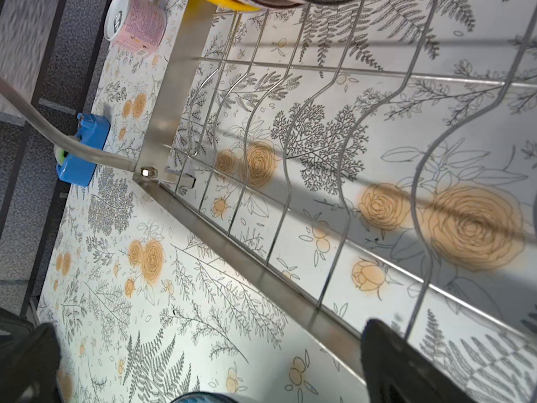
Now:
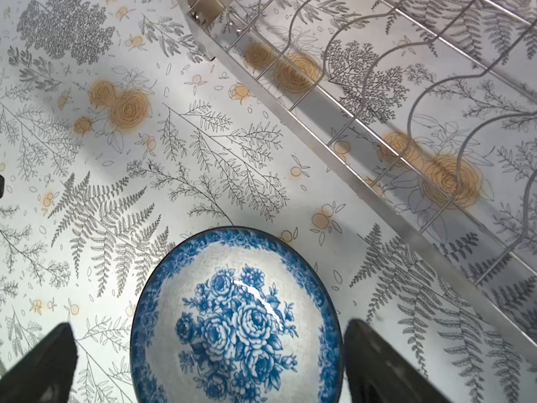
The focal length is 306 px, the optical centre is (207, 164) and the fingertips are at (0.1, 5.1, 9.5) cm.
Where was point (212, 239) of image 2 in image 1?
out of view
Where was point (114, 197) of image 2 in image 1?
[157, 352]
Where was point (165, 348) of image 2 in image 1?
out of view
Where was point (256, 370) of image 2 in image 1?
out of view
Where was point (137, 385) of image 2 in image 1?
out of view
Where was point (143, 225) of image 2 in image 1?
[181, 378]
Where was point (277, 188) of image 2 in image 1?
[274, 303]
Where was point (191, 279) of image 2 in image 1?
out of view
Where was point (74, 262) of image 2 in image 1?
out of view
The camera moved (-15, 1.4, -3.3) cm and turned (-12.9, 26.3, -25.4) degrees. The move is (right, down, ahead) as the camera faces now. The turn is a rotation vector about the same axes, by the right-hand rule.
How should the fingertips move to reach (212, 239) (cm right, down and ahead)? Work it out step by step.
In image 1: out of view, so can't triangulate
Depth by eye: about 20.2 cm
Right of the camera: about 0.3 cm
Down from the camera: about 4.6 cm
Offset = (right, down, depth) - fingertips = (0.3, 4.6, 20.2) - (0.1, 5.1, 9.5) = (0.2, -0.5, 10.7) cm
Is that point where the fingertips would close? no
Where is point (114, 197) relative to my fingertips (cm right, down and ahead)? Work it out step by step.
In image 1: (157, 352)
Lens distortion: small
Corrected for the turn = (157, 352) rotated by (12.9, -26.3, 25.4) degrees = (-73, 226)
Disparity in x = -73 - 114 = -187 px
Pixels from centre = -73 - 207 = -280 px
Depth = (focal length * move right - pixels from centre * move ahead) / disparity = (306 * (-15) - (-280) * (-3.3)) / (-187) = (-4590 - 924) / (-187) = -5514 / (-187) = 29.5 cm
Right of the camera: about -8.9 cm
Down from the camera: about 3.0 cm
Offset = (right, down, depth) - fingertips = (-8.9, 3.0, 29.5) - (0.1, 5.1, 9.5) = (-9.0, -2.1, 20.0) cm
Is that point where the fingertips would close? no
